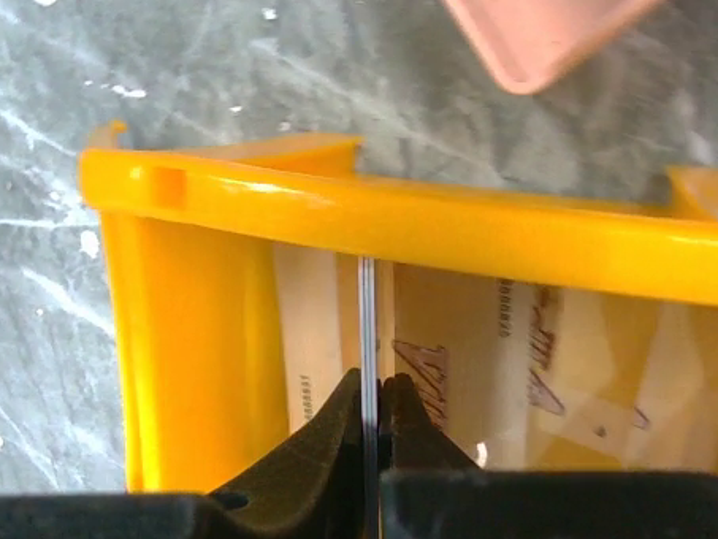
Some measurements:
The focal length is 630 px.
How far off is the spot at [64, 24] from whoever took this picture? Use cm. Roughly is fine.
Roughly 19cm.
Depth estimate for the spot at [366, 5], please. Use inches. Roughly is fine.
Around 6in.
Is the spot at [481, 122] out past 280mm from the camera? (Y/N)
N
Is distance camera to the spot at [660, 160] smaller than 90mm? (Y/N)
N
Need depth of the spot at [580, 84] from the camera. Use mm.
148mm from the camera.
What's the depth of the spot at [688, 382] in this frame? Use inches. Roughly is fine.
Depth: 6in.
